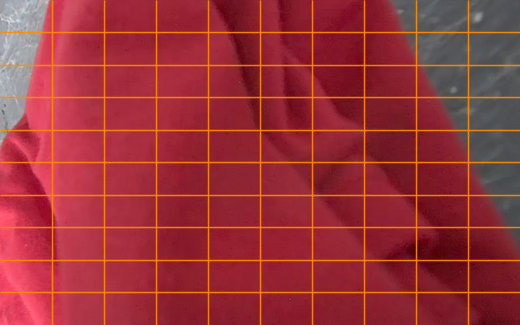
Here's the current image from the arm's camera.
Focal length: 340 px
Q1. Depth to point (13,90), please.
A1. It's about 16.0 centimetres away.

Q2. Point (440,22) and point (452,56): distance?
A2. Somewhere around 0.9 centimetres.

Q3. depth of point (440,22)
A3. The camera is 10.0 centimetres from point (440,22).

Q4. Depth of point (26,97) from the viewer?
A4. Around 15.0 centimetres.

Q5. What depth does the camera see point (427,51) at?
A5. Close to 10.1 centimetres.

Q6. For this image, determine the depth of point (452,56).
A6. It's roughly 9.9 centimetres from the lens.

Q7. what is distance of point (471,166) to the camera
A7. About 9.9 centimetres from the camera.

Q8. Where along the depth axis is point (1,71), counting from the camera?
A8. Estimated at 16.2 centimetres.

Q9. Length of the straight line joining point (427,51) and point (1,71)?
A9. I'd say 19.1 centimetres.

